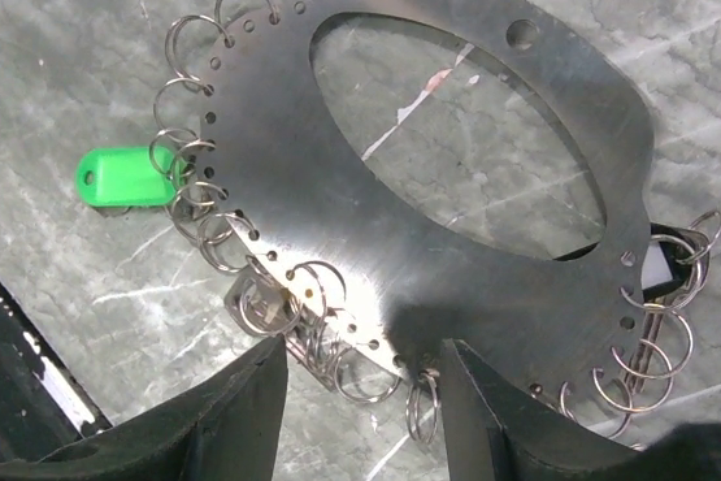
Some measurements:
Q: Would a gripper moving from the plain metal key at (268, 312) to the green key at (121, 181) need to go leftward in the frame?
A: yes
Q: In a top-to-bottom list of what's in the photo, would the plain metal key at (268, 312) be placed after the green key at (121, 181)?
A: yes
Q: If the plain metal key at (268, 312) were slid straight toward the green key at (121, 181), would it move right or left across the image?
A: left
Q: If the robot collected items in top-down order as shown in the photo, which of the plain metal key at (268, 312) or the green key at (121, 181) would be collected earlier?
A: the green key
